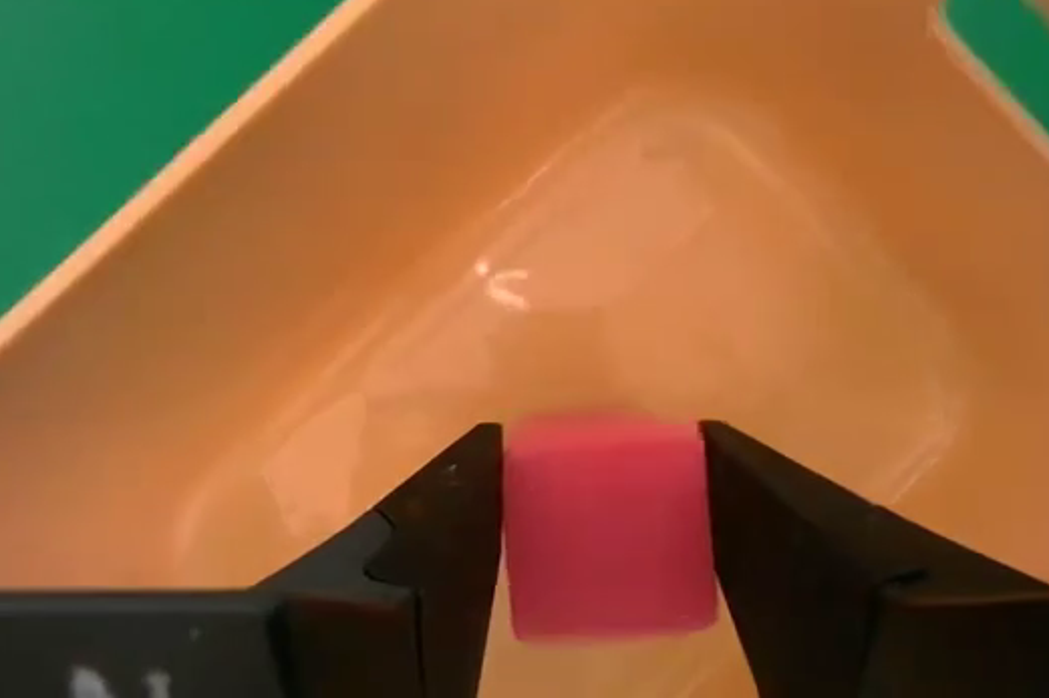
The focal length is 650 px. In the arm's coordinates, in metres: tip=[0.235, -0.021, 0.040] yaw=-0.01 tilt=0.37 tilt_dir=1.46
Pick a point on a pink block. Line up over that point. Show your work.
Pink block: pixel (603, 528)
Spot straight below the gripper: (593, 456)
Offset right in the picture ~ -0.001 m
Offset up in the picture ~ -0.007 m
Picture right, in the arm's axes = (cos(yaw), sin(yaw)) = (cos(-0.01), sin(-0.01)) = (1.000, -0.010)
Picture up, in the arm's axes = (-sin(yaw), cos(yaw)) = (0.010, 1.000)
Move = offset right * picture right + offset up * picture up = -0.001 * (1.000, -0.010) + (-0.007) * (0.010, 1.000) = (-0.001, -0.007) m
Target = tip + move = (0.235, -0.021) + (-0.001, -0.007) = (0.234, -0.028) m
Length of the move = sqrt((-0.001)**2 + (-0.007)**2) = 0.007 m
Lined up before moving (within 0.02 m)? 0.007 < 0.02, so yes
